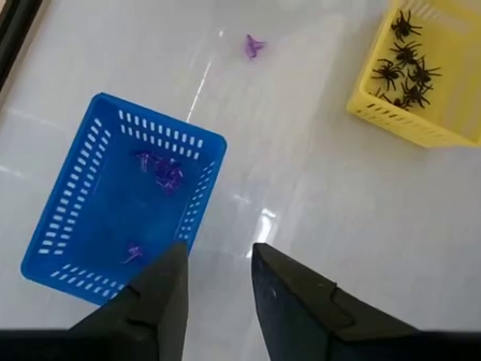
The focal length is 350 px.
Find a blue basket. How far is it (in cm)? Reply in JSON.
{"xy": [108, 211], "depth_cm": 31.6}
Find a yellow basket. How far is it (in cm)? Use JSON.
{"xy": [471, 31], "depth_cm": 33.9}
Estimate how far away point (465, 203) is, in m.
0.335
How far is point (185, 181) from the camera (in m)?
0.322
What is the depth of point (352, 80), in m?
0.347
